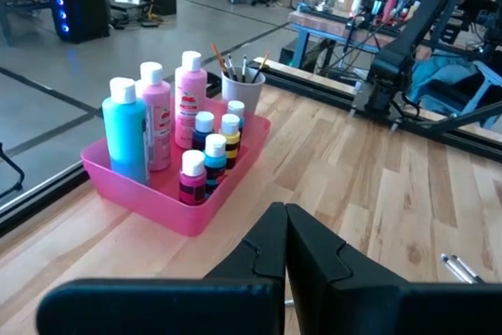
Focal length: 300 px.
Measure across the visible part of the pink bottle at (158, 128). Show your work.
Real size ~ 16.1 cm
Edge pixels: (149, 61), (164, 167)
Size in the image = sqrt((164 - 149)**2 + (167 - 61)**2) = 107 px
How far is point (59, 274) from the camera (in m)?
0.33
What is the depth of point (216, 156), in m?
0.41
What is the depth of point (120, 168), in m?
0.40
